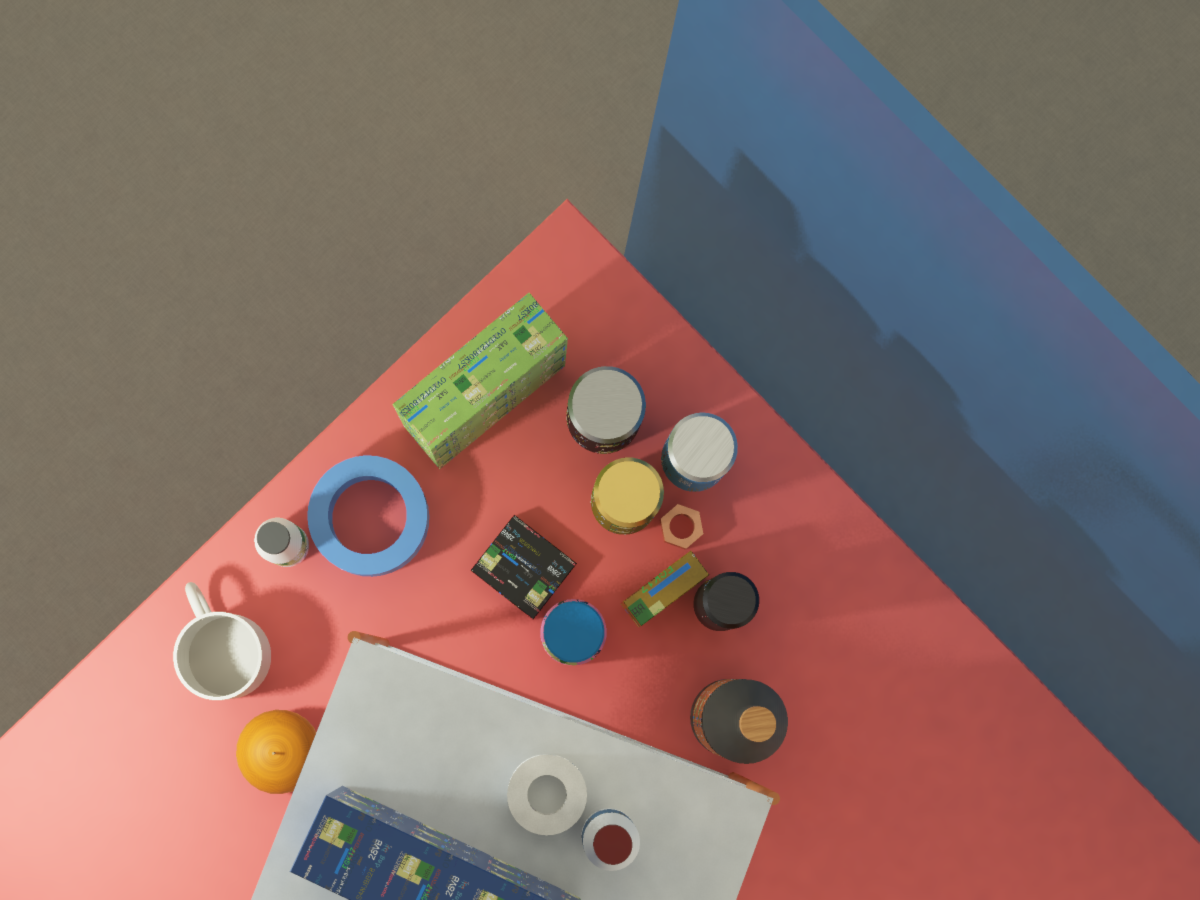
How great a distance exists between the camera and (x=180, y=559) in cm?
317.3

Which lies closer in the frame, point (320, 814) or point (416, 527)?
point (320, 814)

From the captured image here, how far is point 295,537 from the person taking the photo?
7.065ft

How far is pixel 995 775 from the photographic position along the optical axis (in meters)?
2.248

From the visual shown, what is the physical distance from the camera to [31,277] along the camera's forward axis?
320.6 cm

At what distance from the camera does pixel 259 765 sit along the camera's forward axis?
2.158 metres

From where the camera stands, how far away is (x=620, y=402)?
7.094ft

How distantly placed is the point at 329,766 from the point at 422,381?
0.393m

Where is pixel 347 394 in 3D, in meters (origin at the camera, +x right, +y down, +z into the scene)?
(-0.354, -0.078, 3.203)

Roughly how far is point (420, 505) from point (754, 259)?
0.536 meters

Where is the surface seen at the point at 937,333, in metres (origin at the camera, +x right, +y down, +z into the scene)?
(0.316, -0.109, 2.141)

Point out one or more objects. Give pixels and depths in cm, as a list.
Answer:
- nut (691, 516): 224.4 cm

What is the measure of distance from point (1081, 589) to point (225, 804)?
950 mm

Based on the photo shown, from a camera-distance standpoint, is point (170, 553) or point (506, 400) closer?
point (506, 400)

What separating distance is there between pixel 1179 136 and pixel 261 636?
1701mm

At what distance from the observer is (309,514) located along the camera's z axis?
7.236ft

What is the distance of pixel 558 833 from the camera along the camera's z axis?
1856 mm

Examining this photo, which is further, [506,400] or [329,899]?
[506,400]
